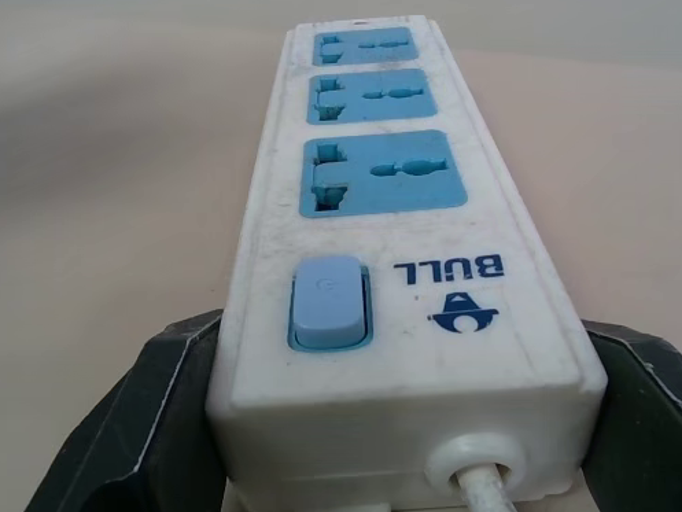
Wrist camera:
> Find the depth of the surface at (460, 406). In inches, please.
2.8 inches
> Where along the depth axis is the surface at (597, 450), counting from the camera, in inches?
3.0 inches
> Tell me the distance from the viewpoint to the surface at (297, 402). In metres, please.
0.071 metres
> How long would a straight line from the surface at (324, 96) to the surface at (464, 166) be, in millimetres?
51 millimetres
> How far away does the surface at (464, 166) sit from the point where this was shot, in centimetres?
11.4 centimetres
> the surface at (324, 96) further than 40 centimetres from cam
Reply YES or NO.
NO
